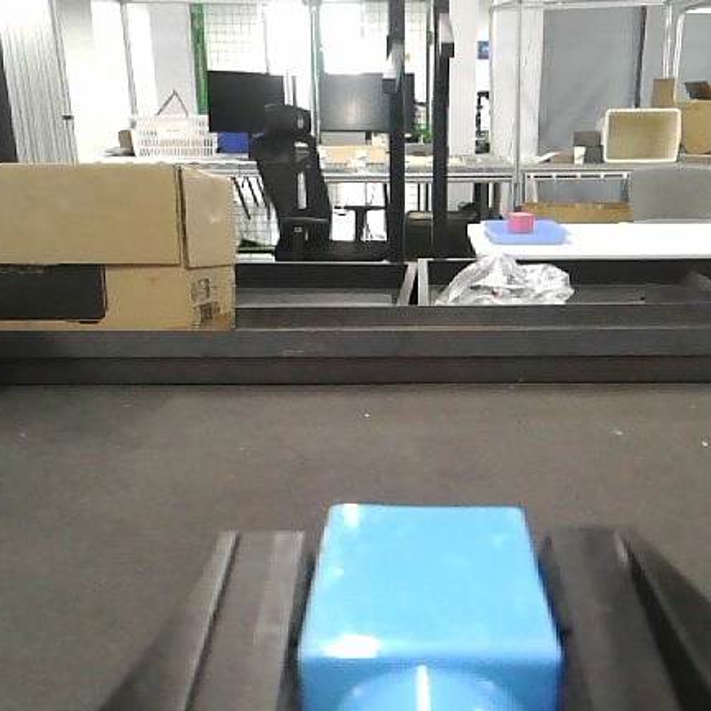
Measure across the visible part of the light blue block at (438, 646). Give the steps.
Actual span ≈ 2.7 cm
Opposite edges: (298, 646), (560, 646)
Span in the image = 560 - 298 = 262 px
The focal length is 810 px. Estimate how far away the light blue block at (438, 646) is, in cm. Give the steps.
Depth = focal length · actual span / span in the image = 810 · 2.7 / 262 = 8.3 cm
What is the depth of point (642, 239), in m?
2.318
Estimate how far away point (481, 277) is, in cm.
179.9
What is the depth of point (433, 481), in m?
0.804
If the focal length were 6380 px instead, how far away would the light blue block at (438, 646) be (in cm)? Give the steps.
Depth = focal length · actual span / span in the image = 6380 · 2.7 / 262 = 65.7 cm
